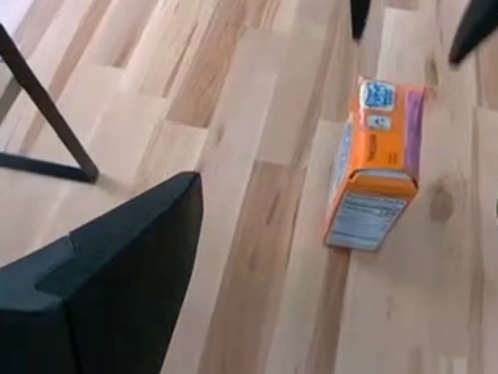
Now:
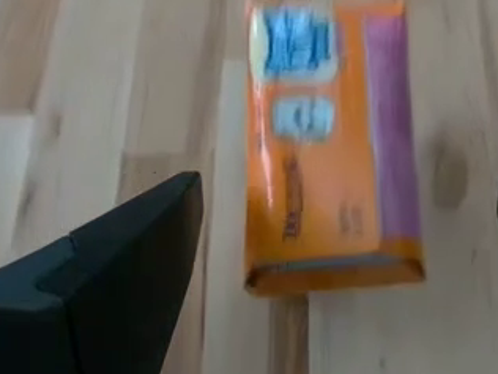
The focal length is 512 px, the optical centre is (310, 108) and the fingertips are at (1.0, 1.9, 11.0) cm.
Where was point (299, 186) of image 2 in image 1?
[375, 146]
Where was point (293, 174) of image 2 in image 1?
[373, 141]
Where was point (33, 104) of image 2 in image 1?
[208, 124]
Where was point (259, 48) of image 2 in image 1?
[364, 94]
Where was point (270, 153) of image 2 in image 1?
[364, 133]
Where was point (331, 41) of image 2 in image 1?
[393, 97]
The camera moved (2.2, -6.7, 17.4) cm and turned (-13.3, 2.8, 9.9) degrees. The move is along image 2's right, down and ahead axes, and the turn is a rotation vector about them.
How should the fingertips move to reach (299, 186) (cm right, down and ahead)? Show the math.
Match in image 1: (375, 146)
Lens distortion: small
With the camera's turn undone = (375, 146) rotated by (13.3, -2.8, -9.9) degrees = (346, 17)
Shift in y = 17 - 186 = -169 px
Pixels from centre = 17 - 108 = -91 px
Depth = (focal length × move down - pixels from centre × move ahead) / shift = (512 × (-6.7) - (-91) × 17.4) / (-169) = (-3430.4 - (-1583.4)) / (-169) = -1847 / (-169) = 10.9 cm
Right of the camera = (x - centre x) × depth / focal length = (299 - 310) × 10.9 / 512 = -0.2 cm
Down from the camera = (y - centre y) × depth / focal length = (186 - 108) × 10.9 / 512 = 1.7 cm
Offset = (right, down, depth) - fingertips = (-0.2, 1.7, 10.9) - (1.0, 1.9, 11.0) = (-1.2, -0.2, -0.1) cm
If I closed now, would that point be between the fingertips? yes
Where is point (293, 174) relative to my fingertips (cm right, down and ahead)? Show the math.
Match in image 1: (373, 141)
Lens distortion: small
With the camera's turn undone = (373, 141) rotated by (13.3, -2.8, -9.9) degrees = (343, 13)
Shift in y = 13 - 174 = -161 px
Pixels from centre = 13 - 108 = -95 px
Depth = (focal length × move down - pixels from centre × move ahead) / shift = (512 × (-6.7) - (-95) × 17.4) / (-161) = (-3430.4 - (-1653)) / (-161) = -1777.4 / (-161) = 11.0 cm
Right of the camera = (x - centre x) × depth / focal length = (293 - 310) × 11.0 / 512 = -0.4 cm
Down from the camera = (y - centre y) × depth / focal length = (174 - 108) × 11.0 / 512 = 1.4 cm
Offset = (right, down, depth) - fingertips = (-0.4, 1.4, 11.0) - (1.0, 1.9, 11.0) = (-1.4, -0.5, 0.0) cm
If I closed now, would that point be between the fingertips? yes
